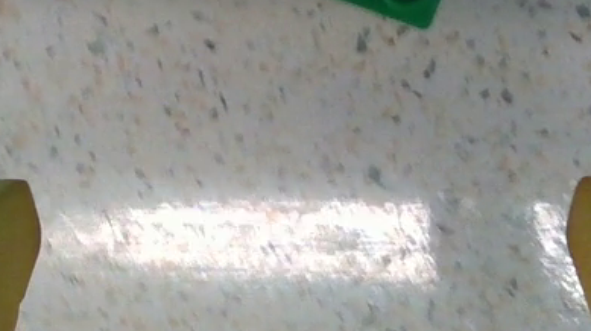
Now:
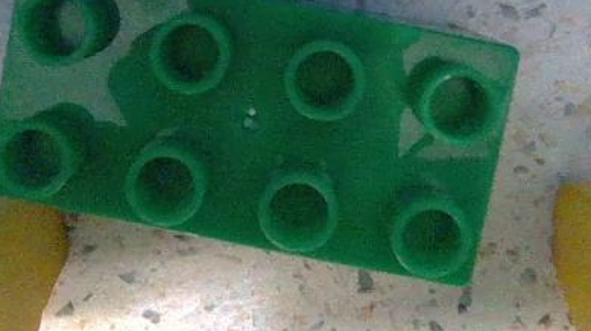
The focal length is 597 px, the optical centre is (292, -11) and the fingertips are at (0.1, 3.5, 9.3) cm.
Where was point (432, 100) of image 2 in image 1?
out of view
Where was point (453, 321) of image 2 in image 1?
[418, 82]
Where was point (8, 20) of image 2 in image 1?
out of view
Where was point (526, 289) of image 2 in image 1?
[474, 69]
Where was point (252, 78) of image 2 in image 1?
out of view
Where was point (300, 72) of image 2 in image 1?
out of view
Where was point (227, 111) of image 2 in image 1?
out of view
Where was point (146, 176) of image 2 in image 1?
out of view
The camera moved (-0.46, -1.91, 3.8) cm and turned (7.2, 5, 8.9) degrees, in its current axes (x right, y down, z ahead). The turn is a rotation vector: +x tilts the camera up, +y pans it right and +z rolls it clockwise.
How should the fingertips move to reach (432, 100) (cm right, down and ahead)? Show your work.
Same point in image 1: out of view, so can't triangulate
Estimated depth ~ 7.5 cm
Right of the camera = (x - centre x) * depth / focal length = (432 - 292) * 7.5 / 597 = 1.8 cm
Down from the camera = (y - centre y) * depth / focal length = (100 - (-11)) * 7.5 / 597 = 1.4 cm
From the fingertips = (right, down, depth) - fingertips = (1.8, 1.4, 7.5) - (0.1, 3.5, 9.3) = (1.7, -2.1, -1.8) cm
Between the fingers? no
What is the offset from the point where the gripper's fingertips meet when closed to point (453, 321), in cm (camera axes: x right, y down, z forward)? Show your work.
Same point in image 1: (418, 82)
Lens distortion: small
With the camera's turn undone = (418, 82) rotated by (-7.2, -5, -8.9) degrees = (386, 141)
Disparity in y = 141 - 321 = -180 px
Pixels from centre = 141 - (-11) = 152 px
Depth = (focal length * move down - pixels from centre * move ahead) / disparity = (597 * (-1.91) - 152 * 3.8) / (-180) = (-1140.27 - 577.6) / (-180) = -1717.87 / (-180) = 9.5 cm
Right of the camera = (x - centre x) * depth / focal length = (453 - 292) * 9.5 / 597 = 2.6 cm
Down from the camera = (y - centre y) * depth / focal length = (321 - (-11)) * 9.5 / 597 = 5.3 cm
From the fingertips = (right, down, depth) - fingertips = (2.6, 5.3, 9.5) - (0.1, 3.5, 9.3) = (2.5, 1.8, 0.2) cm
Between the fingers? no
